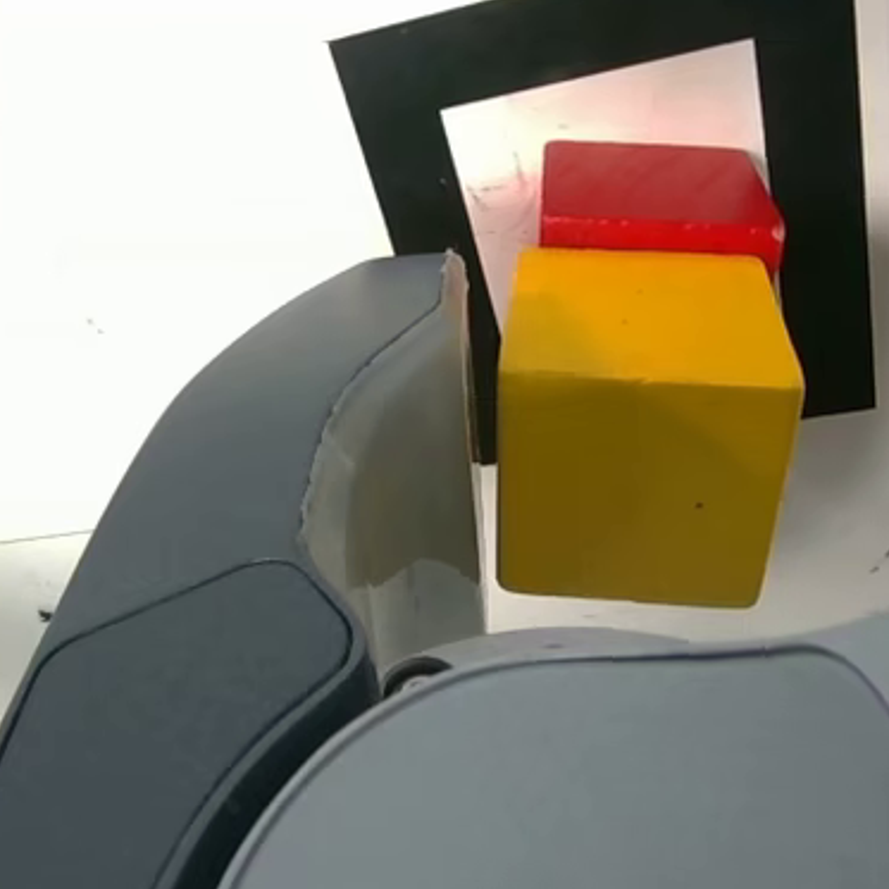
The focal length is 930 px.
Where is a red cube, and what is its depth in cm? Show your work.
Pixel: (616, 194)
Endpoints: (545, 186), (777, 214)
Apparent size = √((777 - 545)² + (214 - 186)²) = 234 px
Physical size ≈ 4.0 cm
Depth = focal length · physical size / apparent size = 930 · 4.0 / 234 = 15.9 cm
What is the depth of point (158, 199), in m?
0.204
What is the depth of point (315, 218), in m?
0.202
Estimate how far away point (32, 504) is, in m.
0.255
